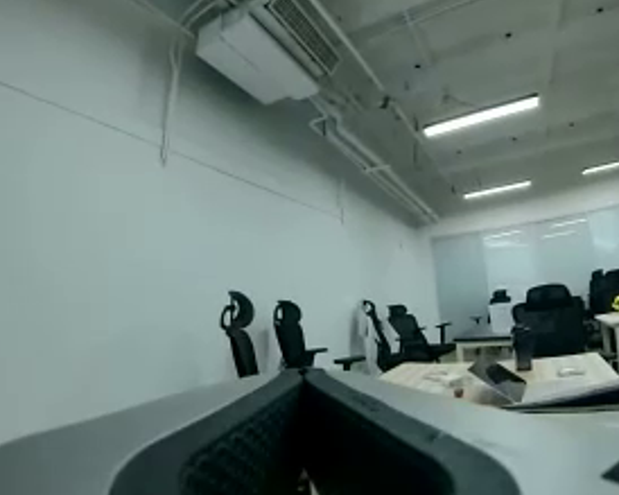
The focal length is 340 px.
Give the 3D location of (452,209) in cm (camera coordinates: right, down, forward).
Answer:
(259.4, -65.8, 593.4)

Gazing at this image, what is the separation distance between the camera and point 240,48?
78.03 inches

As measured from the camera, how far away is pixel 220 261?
2.24 meters

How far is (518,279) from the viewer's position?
5.37 m

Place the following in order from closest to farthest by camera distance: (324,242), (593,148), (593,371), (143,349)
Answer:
(593,371) → (143,349) → (324,242) → (593,148)

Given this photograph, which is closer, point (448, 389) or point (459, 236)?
point (448, 389)

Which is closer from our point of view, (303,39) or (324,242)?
(303,39)

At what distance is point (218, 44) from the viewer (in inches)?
75.50

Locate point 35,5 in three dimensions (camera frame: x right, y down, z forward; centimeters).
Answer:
(-141.8, -121.2, 119.8)

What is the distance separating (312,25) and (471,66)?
2162 millimetres

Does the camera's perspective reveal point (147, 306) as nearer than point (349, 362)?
Yes

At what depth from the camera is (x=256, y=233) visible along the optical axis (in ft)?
8.44

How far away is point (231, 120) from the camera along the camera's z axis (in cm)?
245.5

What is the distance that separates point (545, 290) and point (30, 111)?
315.0 cm

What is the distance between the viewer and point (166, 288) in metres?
1.85

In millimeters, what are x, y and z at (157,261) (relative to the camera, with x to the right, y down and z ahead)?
(-851, 88, 1824)

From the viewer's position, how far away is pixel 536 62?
3028 mm

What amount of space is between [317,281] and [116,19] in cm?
264.7

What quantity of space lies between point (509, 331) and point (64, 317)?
9.171 feet

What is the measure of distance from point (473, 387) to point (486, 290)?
513.6 centimetres

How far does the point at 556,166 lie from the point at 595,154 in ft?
2.32

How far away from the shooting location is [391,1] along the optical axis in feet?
7.06

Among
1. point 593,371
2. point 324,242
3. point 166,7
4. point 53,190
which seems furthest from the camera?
point 324,242
